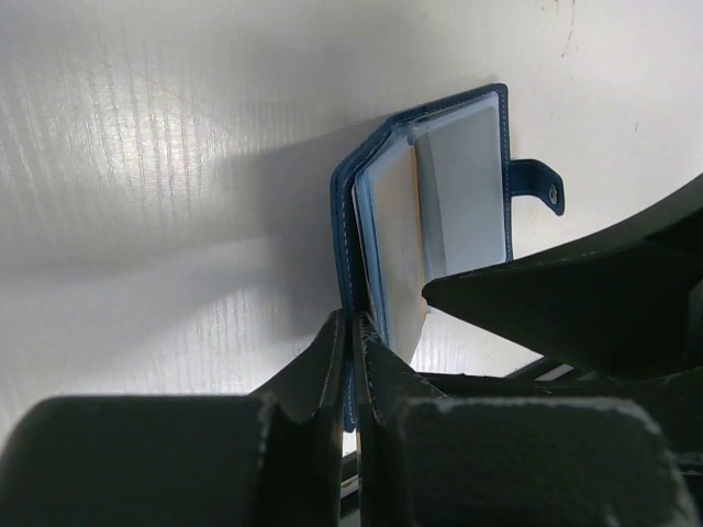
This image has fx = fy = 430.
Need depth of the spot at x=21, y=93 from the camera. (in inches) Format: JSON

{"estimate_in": 4.4}

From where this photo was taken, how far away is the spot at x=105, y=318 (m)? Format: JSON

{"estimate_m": 0.138}

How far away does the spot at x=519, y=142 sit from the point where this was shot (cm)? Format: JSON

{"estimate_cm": 24.1}

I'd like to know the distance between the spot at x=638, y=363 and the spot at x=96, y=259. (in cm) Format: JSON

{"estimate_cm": 18.9}

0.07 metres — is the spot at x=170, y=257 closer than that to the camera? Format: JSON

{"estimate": false}

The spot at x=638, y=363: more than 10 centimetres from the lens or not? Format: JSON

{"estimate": true}

